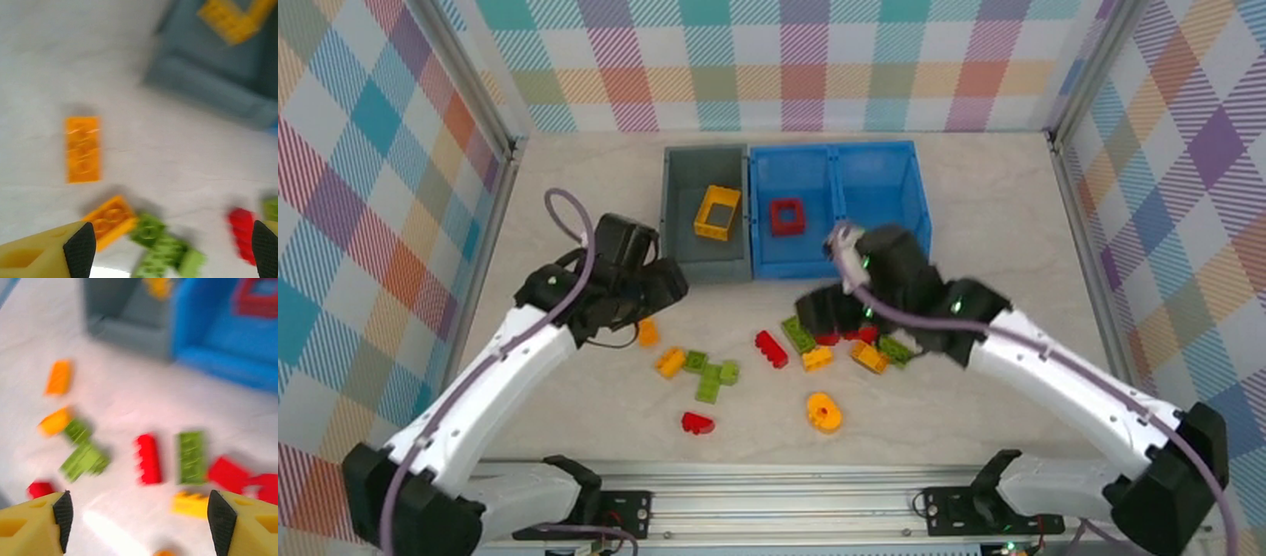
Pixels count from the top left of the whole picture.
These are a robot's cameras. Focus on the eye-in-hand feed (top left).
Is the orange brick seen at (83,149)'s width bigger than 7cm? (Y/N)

N

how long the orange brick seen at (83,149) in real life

6.3cm

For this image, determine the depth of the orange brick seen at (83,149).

22.6cm

